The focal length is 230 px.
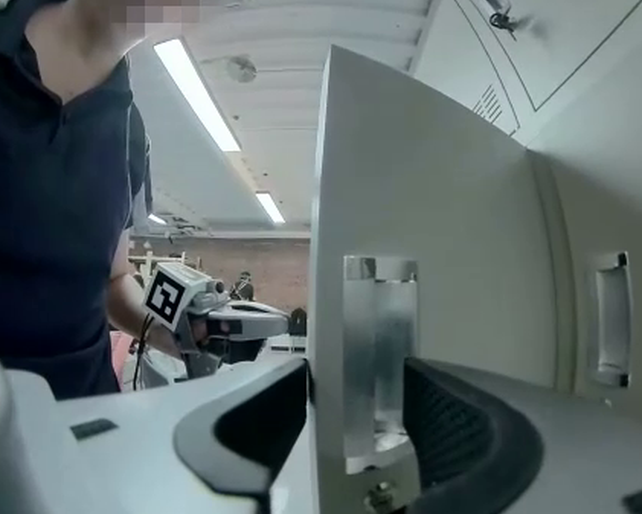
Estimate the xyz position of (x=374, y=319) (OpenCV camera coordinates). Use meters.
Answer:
(0.023, 0.028, 0.099)

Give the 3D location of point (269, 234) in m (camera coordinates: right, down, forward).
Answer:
(-1.038, -0.451, 4.578)

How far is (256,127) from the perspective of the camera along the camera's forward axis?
2.246 meters

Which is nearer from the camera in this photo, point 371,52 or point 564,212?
point 564,212

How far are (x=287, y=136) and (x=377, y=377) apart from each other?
271.8cm

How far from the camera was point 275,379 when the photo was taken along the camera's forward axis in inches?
3.06

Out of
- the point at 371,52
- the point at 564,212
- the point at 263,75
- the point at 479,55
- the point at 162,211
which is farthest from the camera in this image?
the point at 162,211

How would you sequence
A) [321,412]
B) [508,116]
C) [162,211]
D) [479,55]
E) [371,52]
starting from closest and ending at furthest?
[321,412], [508,116], [479,55], [371,52], [162,211]

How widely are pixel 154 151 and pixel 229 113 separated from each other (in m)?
1.389

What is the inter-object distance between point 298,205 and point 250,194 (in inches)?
34.82

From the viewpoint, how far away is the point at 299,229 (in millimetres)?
4624

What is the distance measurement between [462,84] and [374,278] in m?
0.448

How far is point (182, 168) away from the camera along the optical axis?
299.2cm

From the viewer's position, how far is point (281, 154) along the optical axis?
2747 millimetres

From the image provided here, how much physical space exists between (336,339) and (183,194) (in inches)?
177.40

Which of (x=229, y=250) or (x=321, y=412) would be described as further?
(x=229, y=250)

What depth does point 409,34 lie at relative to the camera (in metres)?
1.109

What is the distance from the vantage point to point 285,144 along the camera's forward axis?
2526mm

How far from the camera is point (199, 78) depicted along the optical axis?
1191mm

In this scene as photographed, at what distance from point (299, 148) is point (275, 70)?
108.9cm

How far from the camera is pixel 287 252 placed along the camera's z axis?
4.740 m

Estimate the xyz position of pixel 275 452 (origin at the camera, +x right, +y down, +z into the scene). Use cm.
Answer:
(-2.0, 7.4, 7.4)

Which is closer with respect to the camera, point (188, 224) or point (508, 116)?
point (508, 116)
